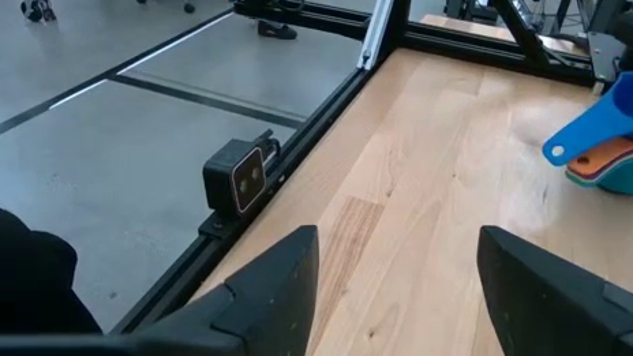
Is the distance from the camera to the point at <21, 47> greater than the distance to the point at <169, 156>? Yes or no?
Yes.
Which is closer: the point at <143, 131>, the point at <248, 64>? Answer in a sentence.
The point at <143, 131> sits closer.
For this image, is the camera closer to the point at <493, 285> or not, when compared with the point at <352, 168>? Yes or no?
Yes.
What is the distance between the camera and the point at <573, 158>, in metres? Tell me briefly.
About 0.39 m.
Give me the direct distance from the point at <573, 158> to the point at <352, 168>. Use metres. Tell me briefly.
About 0.21 m.
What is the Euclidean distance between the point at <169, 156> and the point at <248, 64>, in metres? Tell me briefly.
Close to 0.90 m.
